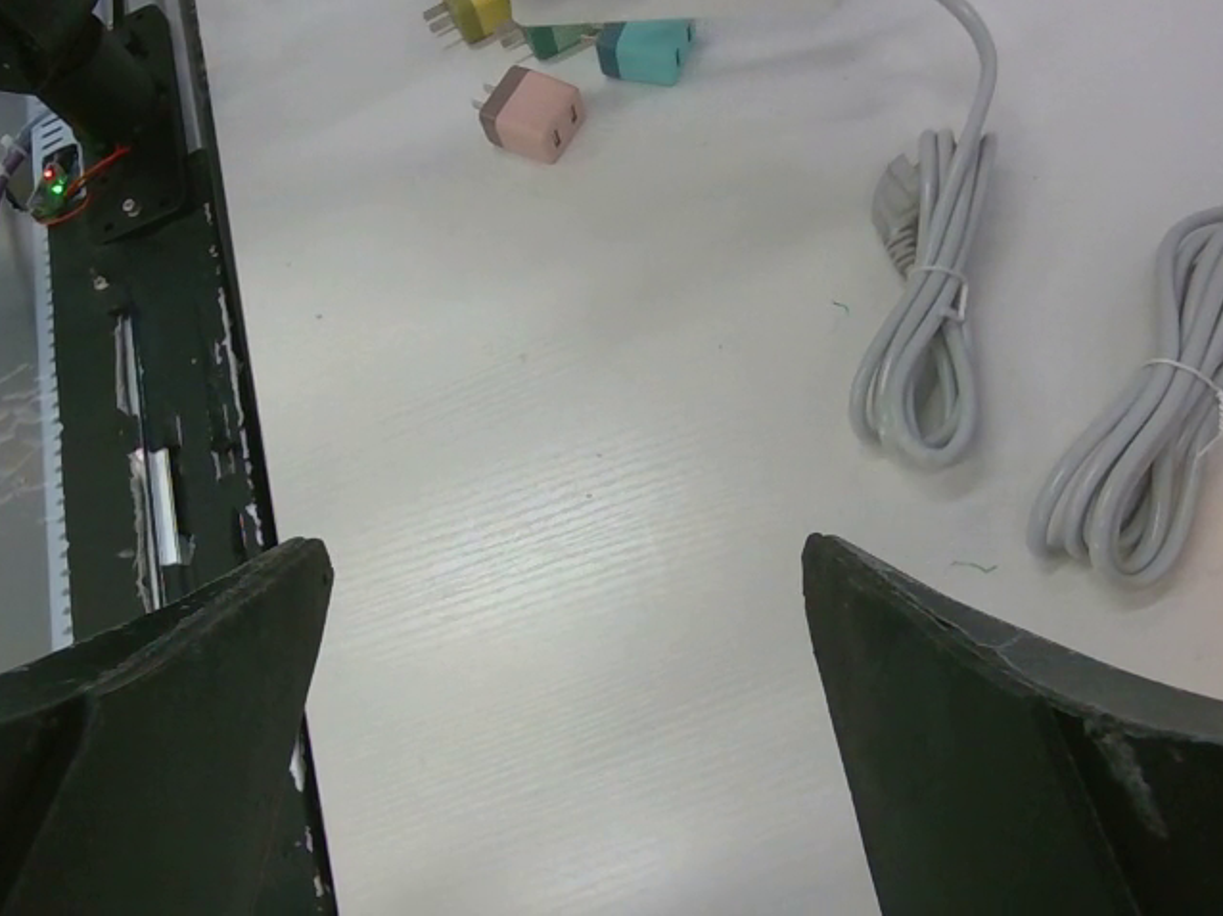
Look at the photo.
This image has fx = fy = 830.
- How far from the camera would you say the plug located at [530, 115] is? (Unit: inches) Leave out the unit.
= 17.8
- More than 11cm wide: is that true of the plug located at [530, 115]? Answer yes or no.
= no
